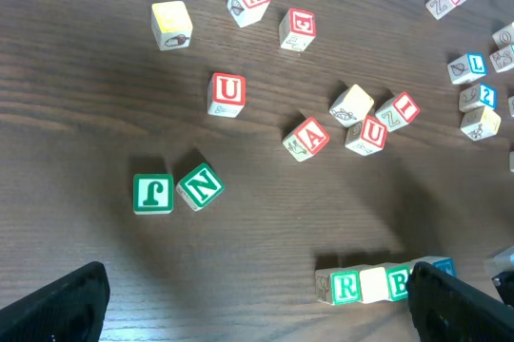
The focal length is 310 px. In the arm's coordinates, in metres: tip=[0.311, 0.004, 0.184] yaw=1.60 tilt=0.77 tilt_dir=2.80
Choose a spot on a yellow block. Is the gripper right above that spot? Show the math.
Yellow block: pixel (168, 18)
Spot straight below the gripper: (181, 259)
Error right in the picture ≈ -0.032 m
Error up in the picture ≈ 0.213 m
Picture right, in the arm's axes = (cos(yaw), sin(yaw)) = (cos(1.60), sin(1.60)) = (-0.029, 1.000)
Picture up, in the arm's axes = (-sin(yaw), cos(yaw)) = (-1.000, -0.029)
Move = error right * picture right + error up * picture up = -0.032 * (-0.029, 1.000) + 0.213 * (-1.000, -0.029) = (-0.212, -0.038) m
Target = tip + move = (0.311, 0.004) + (-0.212, -0.038) = (0.099, -0.034) m
Distance to move = sqrt((-0.212)^2 + (-0.038)^2) = 0.215 m
Lined up (within 0.02 m)? 0.215 >= 0.02, so no
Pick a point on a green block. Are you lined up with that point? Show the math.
Green block: pixel (201, 186)
Spot straight below the gripper: (181, 259)
Error right in the picture ≈ 0.009 m
Error up in the picture ≈ 0.061 m
Picture right, in the arm's axes = (cos(yaw), sin(yaw)) = (cos(1.60), sin(1.60)) = (-0.029, 1.000)
Picture up, in the arm's axes = (-sin(yaw), cos(yaw)) = (-1.000, -0.029)
Move = error right * picture right + error up * picture up = 0.009 * (-0.029, 1.000) + 0.061 * (-1.000, -0.029) = (-0.061, 0.007) m
Target = tip + move = (0.311, 0.004) + (-0.061, 0.007) = (0.250, 0.011) m
Distance to move = sqrt((-0.061)^2 + 0.007^2) = 0.061 m
Lined up (within 0.02 m)? 0.061 >= 0.02, so no
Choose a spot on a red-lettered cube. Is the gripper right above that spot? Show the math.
Red-lettered cube: pixel (227, 93)
Spot straight below the gripper: (181, 259)
Error right in the picture ≈ 0.026 m
Error up in the picture ≈ 0.149 m
Picture right, in the arm's axes = (cos(yaw), sin(yaw)) = (cos(1.60), sin(1.60)) = (-0.029, 1.000)
Picture up, in the arm's axes = (-sin(yaw), cos(yaw)) = (-1.000, -0.029)
Move = error right * picture right + error up * picture up = 0.026 * (-0.029, 1.000) + 0.149 * (-1.000, -0.029) = (-0.150, 0.022) m
Target = tip + move = (0.311, 0.004) + (-0.150, 0.022) = (0.161, 0.026) m
Distance to move = sqrt((-0.150)^2 + 0.022^2) = 0.152 m
Lined up (within 0.02 m)? 0.152 >= 0.02, so no
